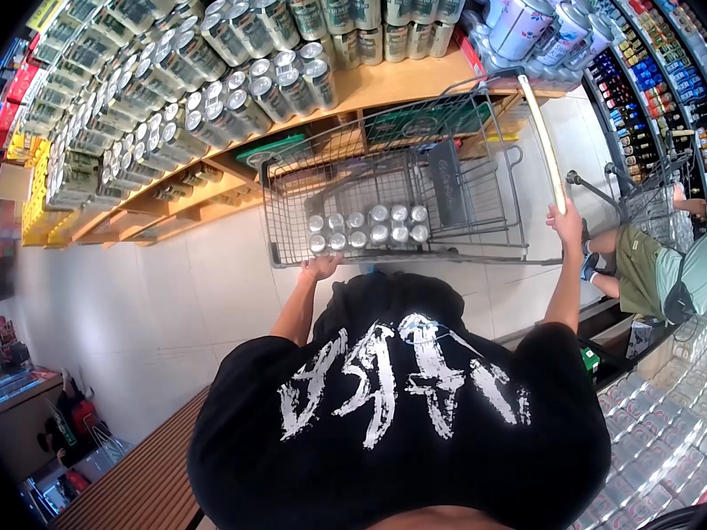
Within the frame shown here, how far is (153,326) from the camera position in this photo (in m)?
1.546

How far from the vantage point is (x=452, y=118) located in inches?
27.07

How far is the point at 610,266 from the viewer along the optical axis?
121.2cm

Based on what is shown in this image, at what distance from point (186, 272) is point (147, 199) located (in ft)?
2.088

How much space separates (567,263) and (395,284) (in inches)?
15.33

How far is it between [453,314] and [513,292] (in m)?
1.049

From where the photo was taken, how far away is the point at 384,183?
3.305 ft

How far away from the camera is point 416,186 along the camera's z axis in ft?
3.240

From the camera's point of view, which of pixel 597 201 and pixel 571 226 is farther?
pixel 597 201

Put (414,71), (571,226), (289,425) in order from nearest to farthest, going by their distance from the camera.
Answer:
1. (289,425)
2. (571,226)
3. (414,71)

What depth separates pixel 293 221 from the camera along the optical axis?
3.258 feet

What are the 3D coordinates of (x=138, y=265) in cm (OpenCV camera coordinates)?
(-151.3, 0.5, 145.9)

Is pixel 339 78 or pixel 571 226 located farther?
pixel 339 78

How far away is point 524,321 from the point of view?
4.425ft

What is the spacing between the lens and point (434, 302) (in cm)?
57.4

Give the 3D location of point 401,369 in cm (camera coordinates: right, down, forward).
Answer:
(5.8, 12.8, 31.1)

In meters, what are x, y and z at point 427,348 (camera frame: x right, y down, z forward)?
(0.099, 0.114, 0.348)

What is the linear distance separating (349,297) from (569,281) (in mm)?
463

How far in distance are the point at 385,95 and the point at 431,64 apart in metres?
0.186

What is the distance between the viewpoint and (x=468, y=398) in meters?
0.245

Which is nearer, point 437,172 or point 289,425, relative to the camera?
point 289,425

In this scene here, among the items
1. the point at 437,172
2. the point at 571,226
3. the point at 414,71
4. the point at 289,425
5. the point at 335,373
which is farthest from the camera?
the point at 437,172

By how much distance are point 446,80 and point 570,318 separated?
70.0 centimetres
